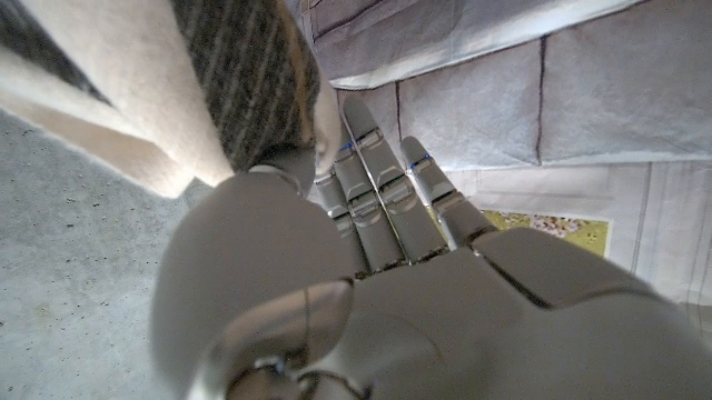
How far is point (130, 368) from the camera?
0.630 meters

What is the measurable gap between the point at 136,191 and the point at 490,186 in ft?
2.556

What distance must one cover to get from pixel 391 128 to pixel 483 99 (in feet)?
0.459

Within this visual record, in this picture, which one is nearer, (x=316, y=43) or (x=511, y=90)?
(x=511, y=90)

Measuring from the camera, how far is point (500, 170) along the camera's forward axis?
1.208 ft

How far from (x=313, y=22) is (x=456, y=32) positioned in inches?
11.88

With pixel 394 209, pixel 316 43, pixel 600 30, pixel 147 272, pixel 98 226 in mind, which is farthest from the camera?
pixel 147 272

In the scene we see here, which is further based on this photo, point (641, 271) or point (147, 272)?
point (147, 272)

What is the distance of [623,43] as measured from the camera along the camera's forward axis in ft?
0.839

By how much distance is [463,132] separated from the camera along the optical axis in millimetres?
370

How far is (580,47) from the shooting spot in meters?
0.273

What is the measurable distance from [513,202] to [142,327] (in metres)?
0.878

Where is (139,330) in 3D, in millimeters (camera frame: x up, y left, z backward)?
(-295, 545, -639)

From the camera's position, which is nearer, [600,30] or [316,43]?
[600,30]

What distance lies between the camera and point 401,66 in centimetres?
38.8

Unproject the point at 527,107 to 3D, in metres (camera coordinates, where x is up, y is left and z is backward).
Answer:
(0.118, -0.229, -0.320)

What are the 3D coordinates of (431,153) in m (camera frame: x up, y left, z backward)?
(0.079, -0.132, -0.408)

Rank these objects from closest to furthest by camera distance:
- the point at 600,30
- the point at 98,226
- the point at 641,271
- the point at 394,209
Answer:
the point at 394,209 → the point at 600,30 → the point at 641,271 → the point at 98,226

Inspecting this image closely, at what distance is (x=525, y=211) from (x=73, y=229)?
2.819 ft

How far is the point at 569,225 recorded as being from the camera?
1.051 feet

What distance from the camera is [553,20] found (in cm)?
27.0

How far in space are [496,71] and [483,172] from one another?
131 millimetres

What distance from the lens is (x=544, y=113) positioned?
1.032ft
